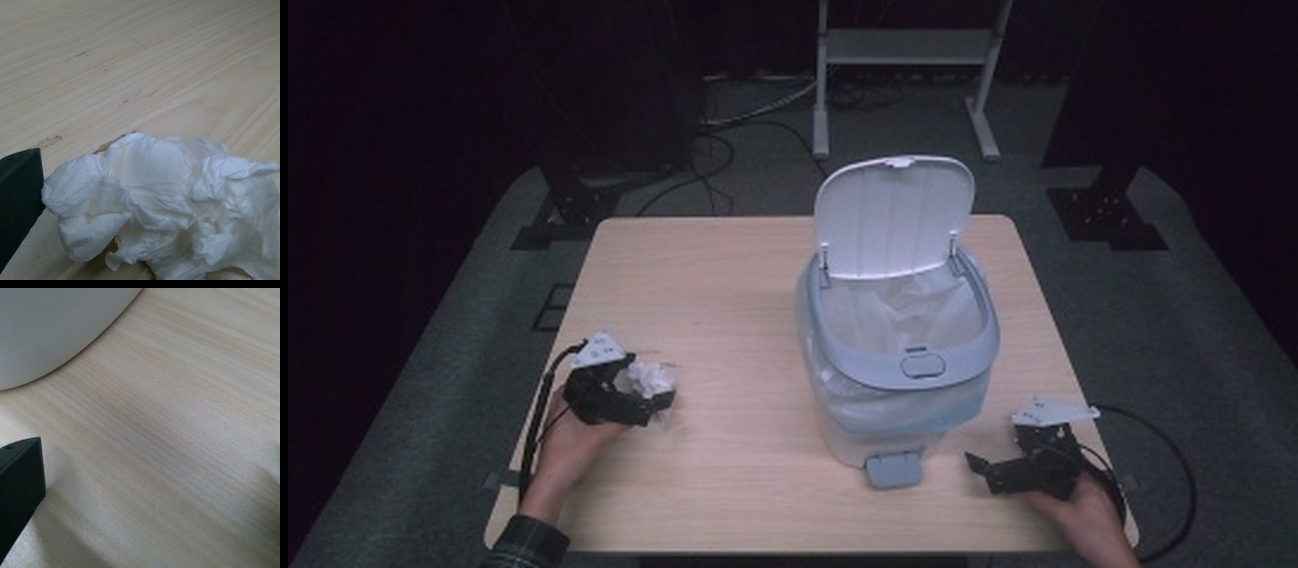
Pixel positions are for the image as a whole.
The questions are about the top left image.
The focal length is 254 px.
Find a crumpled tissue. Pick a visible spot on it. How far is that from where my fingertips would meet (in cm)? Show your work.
Where the fingertips would meet: pixel (166, 156), depth ≈ 11.4 cm
Crumpled tissue: pixel (168, 207), depth ≈ 8.4 cm
Ahead = object depth - fingertip depth = 8.4 - 11.4 = -3.0 cm
Right of the fingertips ≈ -0.2 cm
Down from the fingertips ≈ 1.5 cm
Distance = sqrt(ahead^2 + right^2 + down^2) = sqrt((-3.0)^2 + (-0.2)^2 + 1.5^2) = 3.4 cm
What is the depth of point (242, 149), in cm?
15.4
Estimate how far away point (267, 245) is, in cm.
10.4
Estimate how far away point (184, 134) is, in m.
0.16
